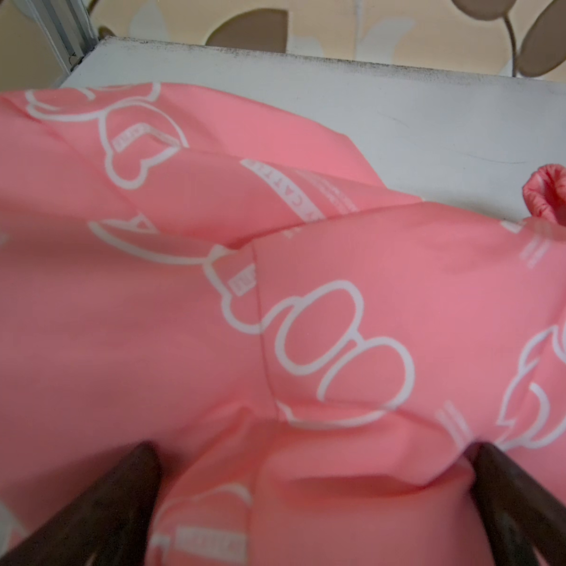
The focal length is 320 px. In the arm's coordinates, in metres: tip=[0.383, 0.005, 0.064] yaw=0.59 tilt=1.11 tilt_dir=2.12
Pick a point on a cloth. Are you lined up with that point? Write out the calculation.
Cloth: pixel (465, 333)
Going straight down, the gripper lands at: (307, 485)
Error right in the picture: about 0.041 m
Error up in the picture: about 0.028 m
Picture right, in the arm's axes = (cos(yaw), sin(yaw)) = (cos(0.59), sin(0.59)) = (0.831, 0.556)
Picture up, in the arm's axes = (-sin(yaw), cos(yaw)) = (-0.556, 0.831)
Move = error right * picture right + error up * picture up = 0.041 * (0.831, 0.556) + 0.028 * (-0.556, 0.831) = (0.019, 0.046) m
Target = tip + move = (0.383, 0.005) + (0.019, 0.046) = (0.402, 0.051) m
Distance to move = sqrt(0.019^2 + 0.046^2) = 0.050 m
Lined up (within 0.02 m)? 0.050 >= 0.02, so no
